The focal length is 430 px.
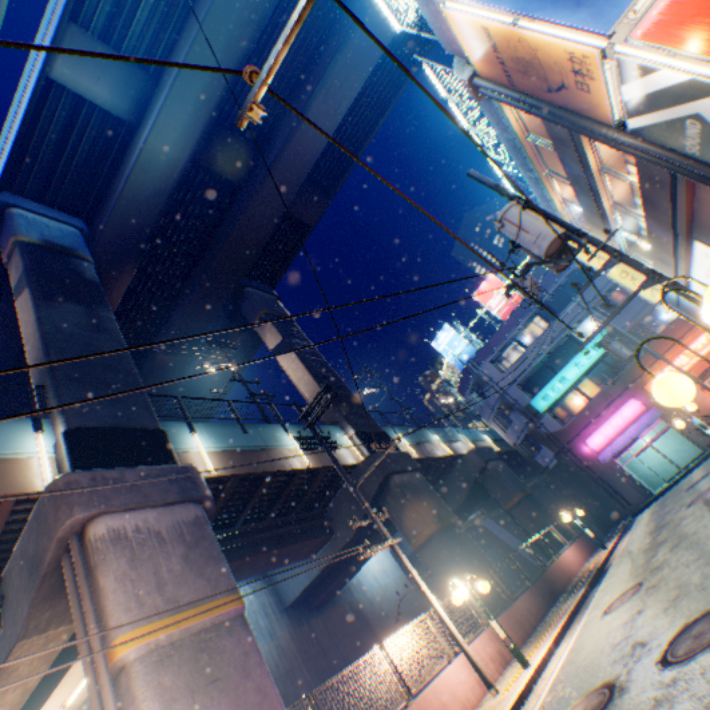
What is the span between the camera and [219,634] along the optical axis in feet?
32.4

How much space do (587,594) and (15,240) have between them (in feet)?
84.8

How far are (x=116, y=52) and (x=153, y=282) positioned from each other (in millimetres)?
12539

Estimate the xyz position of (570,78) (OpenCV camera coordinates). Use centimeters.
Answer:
(470, -609, 960)

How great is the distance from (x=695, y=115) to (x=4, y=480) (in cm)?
1670

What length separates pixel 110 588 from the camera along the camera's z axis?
9146mm

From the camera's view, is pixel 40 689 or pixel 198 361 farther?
pixel 198 361

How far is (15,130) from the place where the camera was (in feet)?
60.0

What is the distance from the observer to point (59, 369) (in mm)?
13032

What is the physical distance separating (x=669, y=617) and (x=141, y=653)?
9699 millimetres

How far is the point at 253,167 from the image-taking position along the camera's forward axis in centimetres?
2533

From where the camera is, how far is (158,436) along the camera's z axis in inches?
527

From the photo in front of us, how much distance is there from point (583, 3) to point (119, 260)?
2274 centimetres

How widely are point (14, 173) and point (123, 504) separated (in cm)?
1814

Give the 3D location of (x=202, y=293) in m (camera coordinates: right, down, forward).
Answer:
(-10.14, -4.06, 27.60)

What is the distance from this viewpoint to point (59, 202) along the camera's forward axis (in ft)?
68.1

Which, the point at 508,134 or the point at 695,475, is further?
the point at 695,475

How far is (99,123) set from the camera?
19727 millimetres

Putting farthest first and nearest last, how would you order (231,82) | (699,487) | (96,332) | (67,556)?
(231,82)
(699,487)
(96,332)
(67,556)

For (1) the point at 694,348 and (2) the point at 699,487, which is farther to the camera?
(1) the point at 694,348

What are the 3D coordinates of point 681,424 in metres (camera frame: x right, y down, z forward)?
(11.86, 2.53, 16.48)

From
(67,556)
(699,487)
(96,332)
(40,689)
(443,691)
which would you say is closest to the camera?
(67,556)

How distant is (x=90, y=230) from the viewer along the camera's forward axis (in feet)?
73.0
